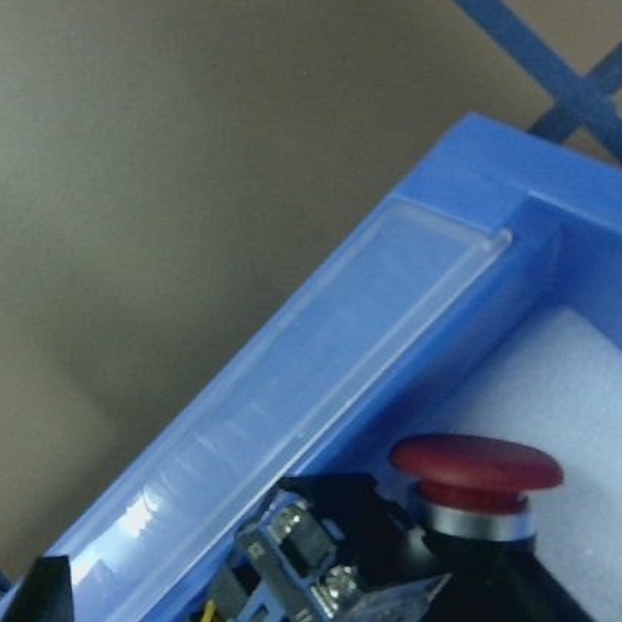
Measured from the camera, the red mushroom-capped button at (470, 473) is 15.3 centimetres away.
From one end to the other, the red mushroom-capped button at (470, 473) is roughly 3.6 centimetres.
